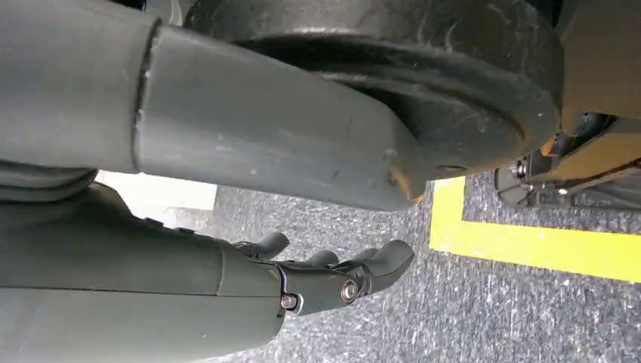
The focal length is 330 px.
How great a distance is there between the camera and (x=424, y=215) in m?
0.788

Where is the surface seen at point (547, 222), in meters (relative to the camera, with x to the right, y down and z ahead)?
(0.422, 0.072, 0.603)

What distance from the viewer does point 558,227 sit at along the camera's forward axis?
59.1cm

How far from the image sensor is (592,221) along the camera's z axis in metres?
0.557

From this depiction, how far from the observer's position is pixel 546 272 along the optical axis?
1.939 feet

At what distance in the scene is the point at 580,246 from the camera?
22.16 inches

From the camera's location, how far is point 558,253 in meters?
0.584

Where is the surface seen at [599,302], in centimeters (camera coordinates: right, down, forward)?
(45.8, 19.5, 53.3)

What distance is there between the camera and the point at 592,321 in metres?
0.534

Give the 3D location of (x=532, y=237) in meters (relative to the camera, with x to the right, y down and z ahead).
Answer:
(0.403, 0.103, 0.617)

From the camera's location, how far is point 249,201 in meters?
1.366

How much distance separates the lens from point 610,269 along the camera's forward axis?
0.531 metres
